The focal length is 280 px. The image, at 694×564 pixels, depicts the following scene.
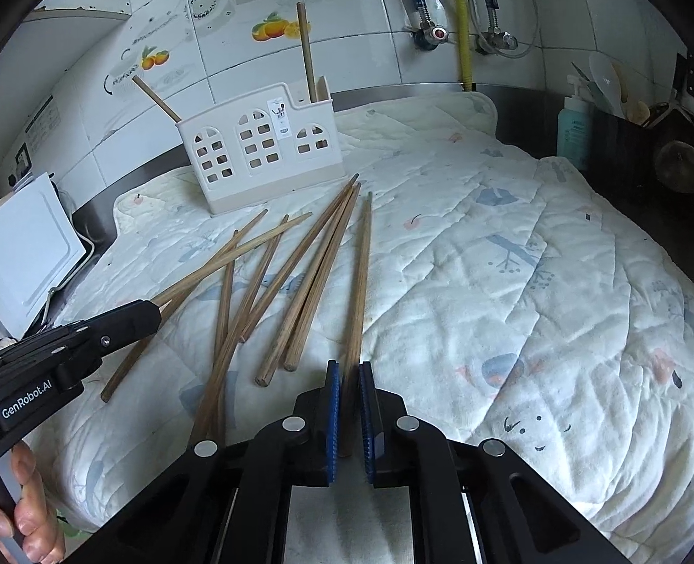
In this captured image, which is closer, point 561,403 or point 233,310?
point 561,403

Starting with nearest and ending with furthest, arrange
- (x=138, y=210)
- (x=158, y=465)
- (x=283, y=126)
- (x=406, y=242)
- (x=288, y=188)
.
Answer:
(x=158, y=465) < (x=406, y=242) < (x=283, y=126) < (x=288, y=188) < (x=138, y=210)

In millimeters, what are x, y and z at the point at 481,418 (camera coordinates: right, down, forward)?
(55, 54, 95)

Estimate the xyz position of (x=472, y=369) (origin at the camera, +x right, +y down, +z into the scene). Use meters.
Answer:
(0.057, 0.039, 0.115)

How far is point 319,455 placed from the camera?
0.222 feet

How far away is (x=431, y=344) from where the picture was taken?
130mm

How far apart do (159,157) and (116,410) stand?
0.492m

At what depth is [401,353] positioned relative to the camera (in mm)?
130

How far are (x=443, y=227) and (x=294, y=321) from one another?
5.29 inches

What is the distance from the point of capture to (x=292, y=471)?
63 millimetres

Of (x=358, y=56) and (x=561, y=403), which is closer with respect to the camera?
(x=561, y=403)

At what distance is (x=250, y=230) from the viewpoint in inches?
10.95

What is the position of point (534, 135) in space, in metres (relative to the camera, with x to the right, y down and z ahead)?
(0.380, -0.306, 0.426)

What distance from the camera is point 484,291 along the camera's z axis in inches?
5.89

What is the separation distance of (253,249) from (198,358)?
0.390 feet

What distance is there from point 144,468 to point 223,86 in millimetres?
546

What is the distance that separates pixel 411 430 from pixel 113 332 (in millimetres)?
136

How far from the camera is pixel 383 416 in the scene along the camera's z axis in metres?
0.085

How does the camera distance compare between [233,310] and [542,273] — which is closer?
[542,273]

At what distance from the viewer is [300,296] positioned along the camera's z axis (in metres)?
0.172

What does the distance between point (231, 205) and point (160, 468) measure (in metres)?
0.318

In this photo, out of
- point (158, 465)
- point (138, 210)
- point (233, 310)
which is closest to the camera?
point (158, 465)

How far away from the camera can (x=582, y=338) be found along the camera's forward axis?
0.352 feet
